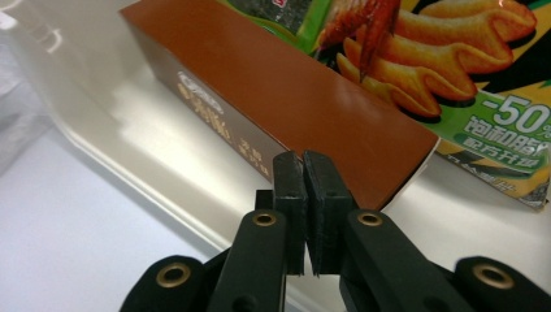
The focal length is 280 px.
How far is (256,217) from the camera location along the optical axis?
0.232ft

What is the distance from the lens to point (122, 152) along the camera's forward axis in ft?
0.57

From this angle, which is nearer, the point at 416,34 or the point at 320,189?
the point at 320,189

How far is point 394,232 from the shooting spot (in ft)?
0.21

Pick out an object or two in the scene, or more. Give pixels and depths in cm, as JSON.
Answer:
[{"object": "brown box", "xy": [306, 98], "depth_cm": 12.7}, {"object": "chips bag", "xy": [468, 72], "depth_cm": 11.5}]

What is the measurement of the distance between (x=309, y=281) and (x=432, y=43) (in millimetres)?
118

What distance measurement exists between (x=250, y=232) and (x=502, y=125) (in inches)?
4.73

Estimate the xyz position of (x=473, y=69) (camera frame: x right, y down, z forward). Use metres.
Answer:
(0.080, -0.035, 0.113)

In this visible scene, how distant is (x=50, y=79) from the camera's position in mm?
144

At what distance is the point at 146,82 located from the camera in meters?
0.21

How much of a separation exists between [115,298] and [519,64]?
20.0 centimetres

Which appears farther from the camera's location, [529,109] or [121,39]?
[121,39]

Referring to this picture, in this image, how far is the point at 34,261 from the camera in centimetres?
14.5

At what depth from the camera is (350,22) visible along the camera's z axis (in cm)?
13.9

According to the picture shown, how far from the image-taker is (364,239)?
6.2cm

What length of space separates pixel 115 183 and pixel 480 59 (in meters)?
0.19

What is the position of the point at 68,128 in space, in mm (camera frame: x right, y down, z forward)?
(-117, -16, 158)

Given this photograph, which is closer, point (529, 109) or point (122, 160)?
point (529, 109)
